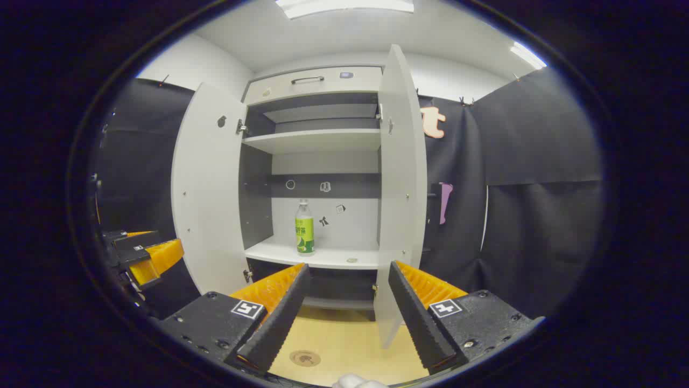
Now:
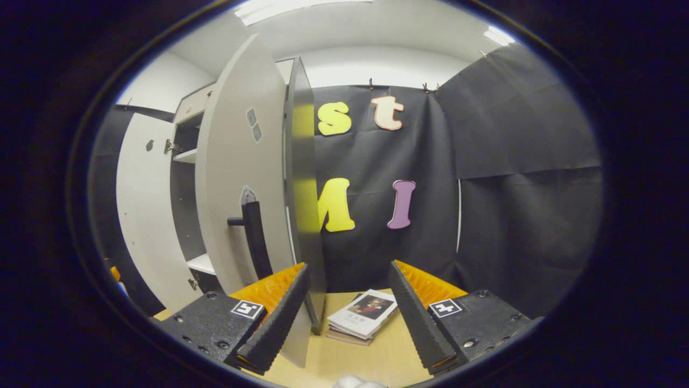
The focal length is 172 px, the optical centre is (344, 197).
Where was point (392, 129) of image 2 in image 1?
[436, 137]
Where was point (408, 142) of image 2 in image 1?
[448, 150]
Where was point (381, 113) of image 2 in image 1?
[427, 122]
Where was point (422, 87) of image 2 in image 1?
[460, 100]
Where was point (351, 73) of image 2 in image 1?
hidden
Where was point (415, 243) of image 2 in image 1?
[447, 240]
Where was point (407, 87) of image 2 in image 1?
[447, 99]
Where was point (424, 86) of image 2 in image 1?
[461, 99]
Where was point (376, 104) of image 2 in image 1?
[423, 113]
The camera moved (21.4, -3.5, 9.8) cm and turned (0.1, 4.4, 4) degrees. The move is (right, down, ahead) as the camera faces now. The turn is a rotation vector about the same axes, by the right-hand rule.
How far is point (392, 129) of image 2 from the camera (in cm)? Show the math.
Match in image 1: (436, 137)
Lens distortion: too large to triangulate
Depth ≈ 87.5 cm
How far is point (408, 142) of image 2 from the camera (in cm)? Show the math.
Match in image 1: (448, 150)
Lens distortion: too large to triangulate
Depth ≈ 86.9 cm
